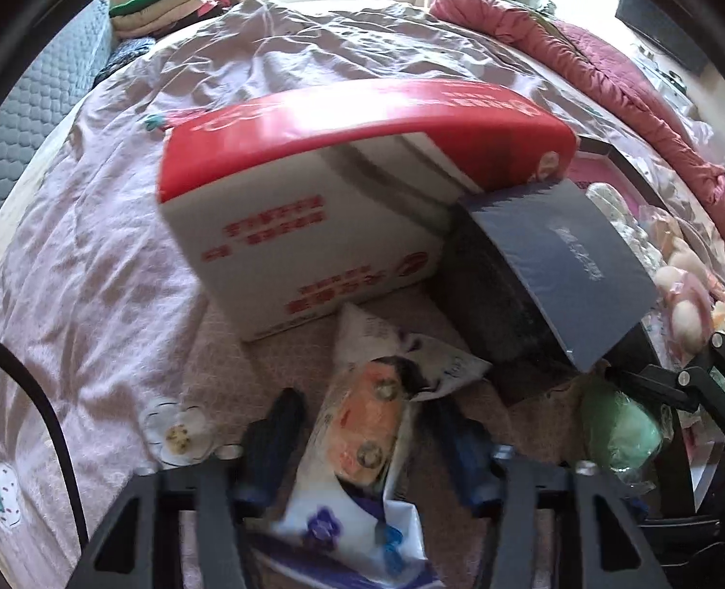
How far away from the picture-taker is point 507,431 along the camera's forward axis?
10.7 centimetres

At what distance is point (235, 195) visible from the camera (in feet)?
0.23

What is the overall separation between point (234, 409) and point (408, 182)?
10.6cm

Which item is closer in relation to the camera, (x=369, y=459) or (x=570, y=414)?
(x=369, y=459)

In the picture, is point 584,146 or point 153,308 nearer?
point 153,308

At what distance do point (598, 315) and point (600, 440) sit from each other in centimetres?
7.6

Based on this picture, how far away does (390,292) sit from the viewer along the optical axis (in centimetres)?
13.7

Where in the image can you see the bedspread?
[106,280]

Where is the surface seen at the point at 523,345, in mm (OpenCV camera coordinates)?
(55, 17, 90)

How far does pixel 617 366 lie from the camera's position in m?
0.11

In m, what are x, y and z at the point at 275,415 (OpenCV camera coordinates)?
(-0.030, 0.040, 0.091)

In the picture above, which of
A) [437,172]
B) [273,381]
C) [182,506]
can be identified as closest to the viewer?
[182,506]

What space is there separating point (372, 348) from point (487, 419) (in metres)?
0.06

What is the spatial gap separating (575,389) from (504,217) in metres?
0.11

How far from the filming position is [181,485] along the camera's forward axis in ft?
0.19

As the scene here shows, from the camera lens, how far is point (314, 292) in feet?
0.36

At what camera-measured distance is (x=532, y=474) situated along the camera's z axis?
0.06 meters

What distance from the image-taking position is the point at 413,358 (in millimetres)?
106
